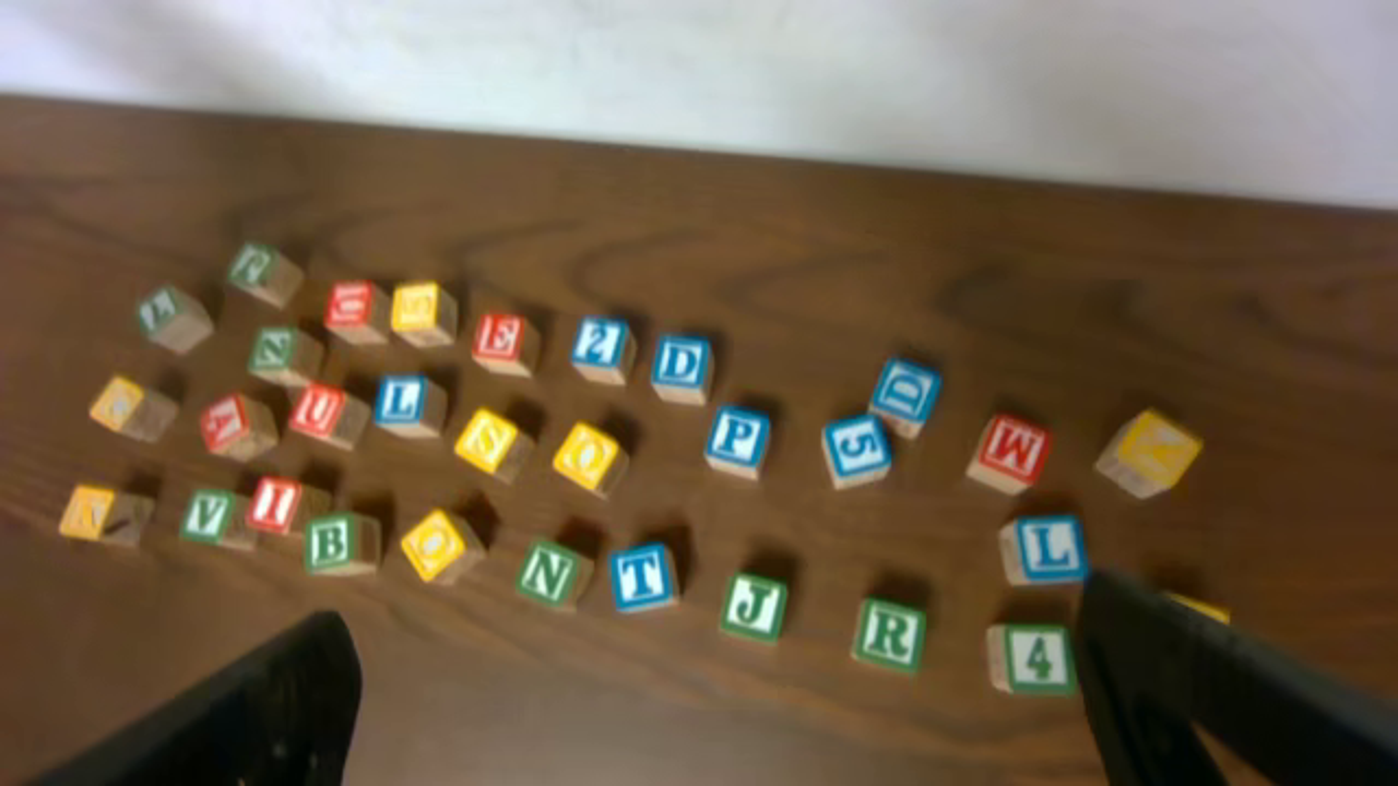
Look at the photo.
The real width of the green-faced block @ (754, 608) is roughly 0.030 m.
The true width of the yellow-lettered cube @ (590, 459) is 0.038 m.
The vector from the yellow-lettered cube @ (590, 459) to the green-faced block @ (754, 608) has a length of 0.122 m.
